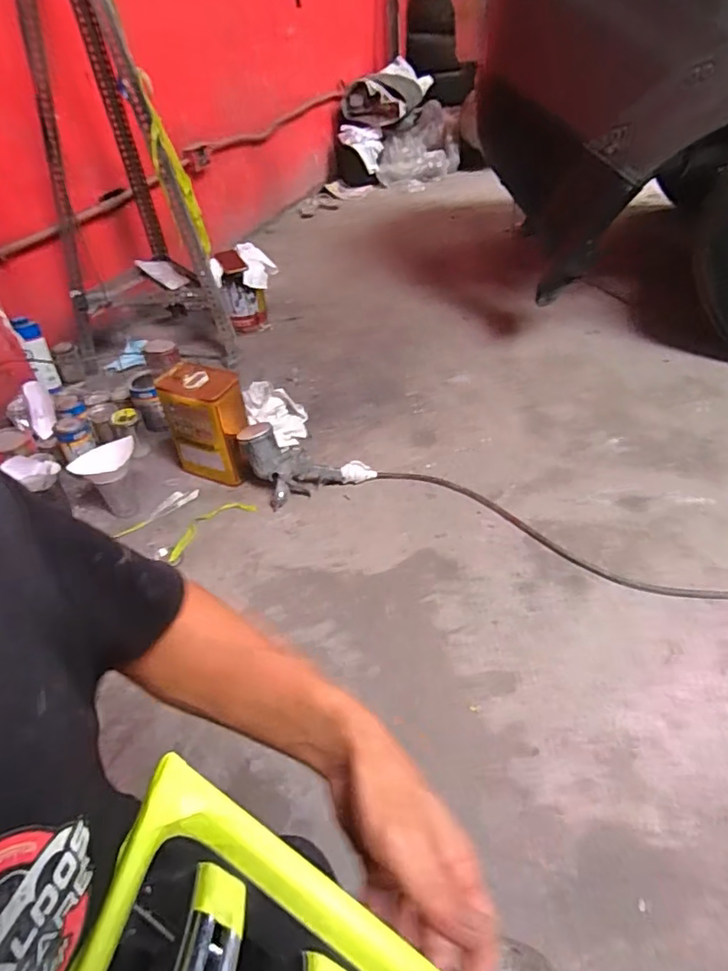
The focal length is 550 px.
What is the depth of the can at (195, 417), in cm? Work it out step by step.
Edges: (190, 362), (230, 487)
True size ≈ 29.9 cm
Size in pixels = sqrt((230 - 190)^2 + (487 - 362)^2) = 131 px
Depth = focal length * true size / size in pixels = 550 * 29.9 / 131 = 125.5 cm
